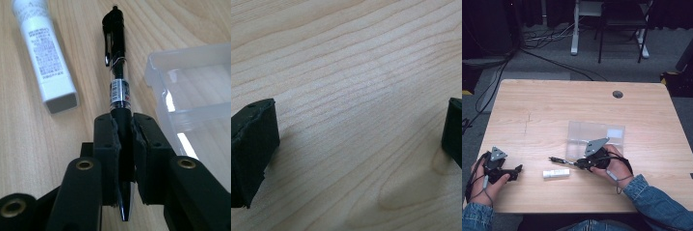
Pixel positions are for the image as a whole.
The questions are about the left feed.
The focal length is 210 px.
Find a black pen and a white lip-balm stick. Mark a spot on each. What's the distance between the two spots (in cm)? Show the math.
Black pen: pixel (117, 81), depth ≈ 11.7 cm
White lip-balm stick: pixel (44, 53), depth ≈ 12.7 cm
Offset in the image plane ≈ 4.8 cm
Depth offset = 12.7 − 11.7 = 1.0 cm
Distance = √(offset in the image plane² + depth offset²) = √(4.8² + 1.0²) = 4.9 cm
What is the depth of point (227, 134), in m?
0.128
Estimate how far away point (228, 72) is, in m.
0.147
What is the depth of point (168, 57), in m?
0.147
